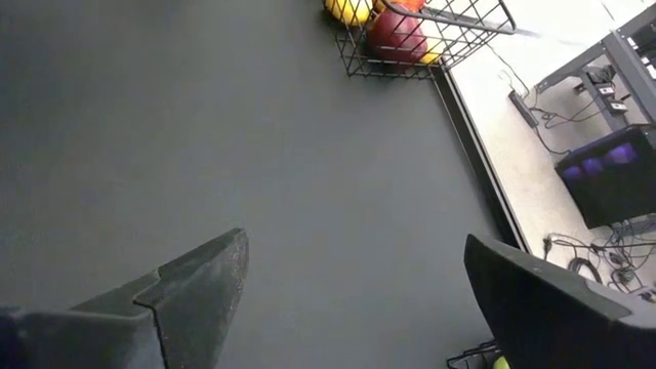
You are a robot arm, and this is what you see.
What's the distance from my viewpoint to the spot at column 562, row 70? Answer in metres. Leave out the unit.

2.464

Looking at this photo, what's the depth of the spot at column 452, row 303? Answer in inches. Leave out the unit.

14.5

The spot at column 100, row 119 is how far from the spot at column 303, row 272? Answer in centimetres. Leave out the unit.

22.4

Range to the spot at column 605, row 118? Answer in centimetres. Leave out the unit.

240.6

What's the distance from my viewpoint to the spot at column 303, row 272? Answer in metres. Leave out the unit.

0.311

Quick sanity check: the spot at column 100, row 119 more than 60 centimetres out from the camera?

no

